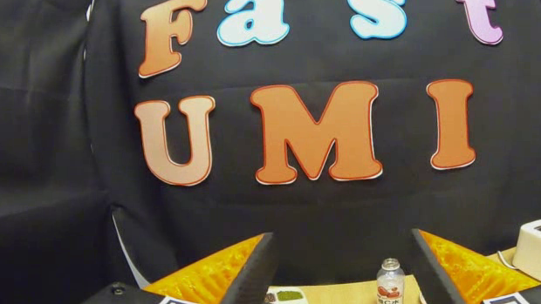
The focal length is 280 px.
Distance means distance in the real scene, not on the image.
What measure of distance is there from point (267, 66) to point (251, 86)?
80 mm

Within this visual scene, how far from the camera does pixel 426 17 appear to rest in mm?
662

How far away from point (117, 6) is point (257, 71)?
0.753 m

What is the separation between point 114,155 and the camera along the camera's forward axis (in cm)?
93.0

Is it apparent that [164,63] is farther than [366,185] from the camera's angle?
Yes

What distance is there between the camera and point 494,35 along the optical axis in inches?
23.61

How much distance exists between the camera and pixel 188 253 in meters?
0.928

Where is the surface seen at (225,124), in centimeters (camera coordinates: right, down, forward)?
(-13.3, -8.6, 80.8)

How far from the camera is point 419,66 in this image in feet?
2.237

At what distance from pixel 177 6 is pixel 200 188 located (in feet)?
2.290

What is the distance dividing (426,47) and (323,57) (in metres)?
0.316

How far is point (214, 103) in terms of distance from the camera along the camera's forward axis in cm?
81.0

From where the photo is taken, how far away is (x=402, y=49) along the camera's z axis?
2.253ft

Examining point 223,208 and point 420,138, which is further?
point 223,208

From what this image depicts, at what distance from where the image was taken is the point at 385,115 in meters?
0.713

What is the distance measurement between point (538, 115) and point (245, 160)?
0.916 m

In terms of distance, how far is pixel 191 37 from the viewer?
816 mm

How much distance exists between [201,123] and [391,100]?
560 millimetres

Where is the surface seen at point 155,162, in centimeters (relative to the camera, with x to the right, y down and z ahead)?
(-38.4, 4.7, 87.6)

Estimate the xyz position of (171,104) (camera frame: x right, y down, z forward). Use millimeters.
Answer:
(-322, -159, 844)

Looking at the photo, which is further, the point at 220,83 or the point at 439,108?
the point at 220,83
